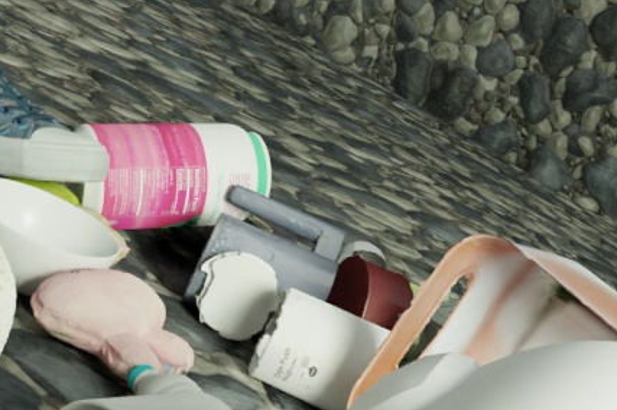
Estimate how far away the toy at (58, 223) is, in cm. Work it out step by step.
Edge pixels: (0, 238), (126, 239)
Real size ≈ 10.1 cm
Size in pixels = √((126 − 0)² + (239 − 238)²) = 126 px
Focal length ≈ 1330 px
Distance from the camera = focal length × real size ÷ size in pixels = 1330 × 10.1 ÷ 126 = 106.6 cm
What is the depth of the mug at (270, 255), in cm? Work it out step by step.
Edge pixels: (292, 208), (236, 340)
Real size ≈ 11.8 cm
Size in pixels = √((292 − 236)² + (340 − 208)²) = 143 px
Distance from the camera = focal length × real size ÷ size in pixels = 1330 × 11.8 ÷ 143 = 109.7 cm
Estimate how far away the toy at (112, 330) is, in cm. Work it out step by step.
Edge pixels: (47, 278), (191, 368)
Real size ≈ 11.4 cm
Size in pixels = √((191 − 47)² + (368 − 278)²) = 170 px
Distance from the camera = focal length × real size ÷ size in pixels = 1330 × 11.4 ÷ 170 = 89.2 cm
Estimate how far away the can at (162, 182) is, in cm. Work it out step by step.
Edge pixels: (82, 185), (271, 179)
Real size ≈ 16.1 cm
Size in pixels = √((271 − 82)² + (185 − 179)²) = 189 px
Distance from the camera = focal length × real size ÷ size in pixels = 1330 × 16.1 ÷ 189 = 113.3 cm
